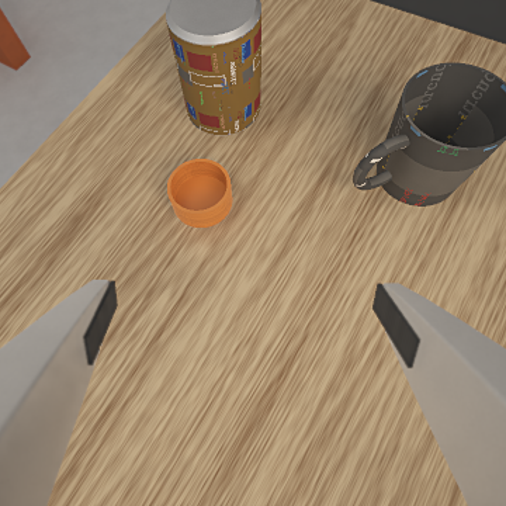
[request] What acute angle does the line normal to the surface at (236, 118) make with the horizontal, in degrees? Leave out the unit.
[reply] 0
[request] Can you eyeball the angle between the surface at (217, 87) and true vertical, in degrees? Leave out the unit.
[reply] 0
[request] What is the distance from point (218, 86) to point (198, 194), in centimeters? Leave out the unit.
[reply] 9
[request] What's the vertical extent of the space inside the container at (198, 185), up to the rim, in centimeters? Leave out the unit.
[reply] 2
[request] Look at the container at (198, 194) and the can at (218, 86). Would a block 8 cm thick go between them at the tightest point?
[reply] no
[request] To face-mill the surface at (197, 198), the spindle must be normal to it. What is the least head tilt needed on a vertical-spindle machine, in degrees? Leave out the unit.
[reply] 0
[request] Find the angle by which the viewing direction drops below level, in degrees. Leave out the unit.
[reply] 67
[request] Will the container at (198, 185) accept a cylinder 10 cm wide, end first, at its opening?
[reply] no
